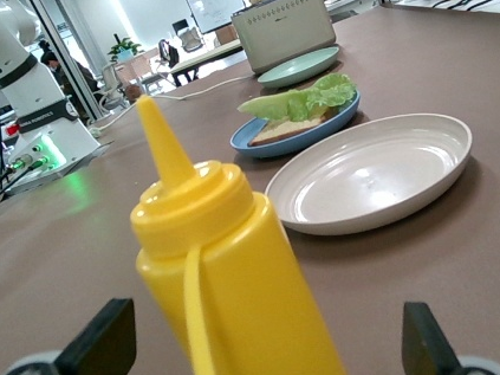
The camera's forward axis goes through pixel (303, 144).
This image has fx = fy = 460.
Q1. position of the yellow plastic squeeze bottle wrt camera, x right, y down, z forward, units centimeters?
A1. (-2.3, 3.2, 12.4)

